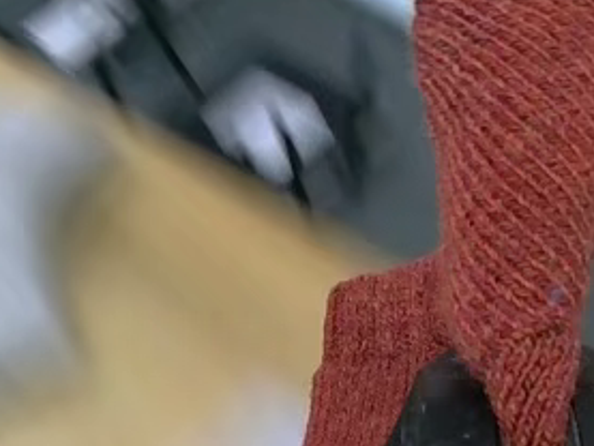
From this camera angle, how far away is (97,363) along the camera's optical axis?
0.23m

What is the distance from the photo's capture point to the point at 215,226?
25.0 cm

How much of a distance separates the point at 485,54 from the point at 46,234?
0.18m

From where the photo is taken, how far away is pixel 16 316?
0.23m

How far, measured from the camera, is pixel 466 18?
0.09 m

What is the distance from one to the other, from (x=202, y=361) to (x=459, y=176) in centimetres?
15.1

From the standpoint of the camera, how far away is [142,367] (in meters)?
0.22

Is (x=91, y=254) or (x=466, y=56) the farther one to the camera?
(x=91, y=254)

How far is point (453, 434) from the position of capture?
69mm

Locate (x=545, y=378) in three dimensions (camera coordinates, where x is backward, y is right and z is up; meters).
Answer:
(-0.072, 0.022, -0.014)

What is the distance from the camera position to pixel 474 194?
81 millimetres

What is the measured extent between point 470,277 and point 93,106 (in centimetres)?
21.7

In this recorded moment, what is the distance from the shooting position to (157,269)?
0.24 metres

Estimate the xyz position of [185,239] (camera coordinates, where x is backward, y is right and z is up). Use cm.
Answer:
(-24.8, -3.1, -0.5)

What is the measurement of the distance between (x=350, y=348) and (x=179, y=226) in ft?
0.46

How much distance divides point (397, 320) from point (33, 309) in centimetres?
14.7

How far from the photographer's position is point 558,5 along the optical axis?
0.08 metres

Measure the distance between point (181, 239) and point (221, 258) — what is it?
0.55 inches

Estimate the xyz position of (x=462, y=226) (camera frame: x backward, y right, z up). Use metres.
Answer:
(-0.081, 0.016, 0.000)
